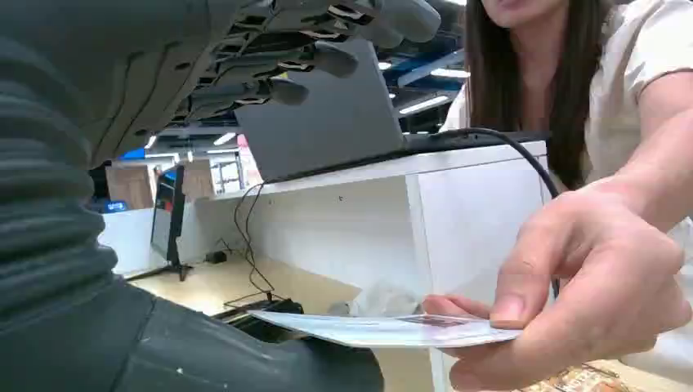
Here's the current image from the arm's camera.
Operator: How far off is the spot at pixel (505, 149) from whoever took this picture in inches? Just the number.
Robot: 13.8
Operator: How far back from the lens is the spot at pixel (502, 95) in inches? Just the number.
Robot: 23.2
Operator: So how far away from us is the spot at pixel (403, 376) in this picture in inches? Just the number.
Robot: 15.9
Operator: distance from camera to the spot at pixel (425, 261) in inches? Just the number.
Robot: 11.9
Operator: Tell me the distance between the camera and the spot at pixel (479, 167). Give it in inches. Just the number.
Robot: 13.2
Operator: Find the real distance, not the image one, between the spot at pixel (425, 261) and the spot at pixel (489, 38). Give it in inches. Just the number.
Robot: 17.0
Operator: How far is the spot at pixel (489, 38) from where the picture was taken in inches? Just the number.
Robot: 22.0
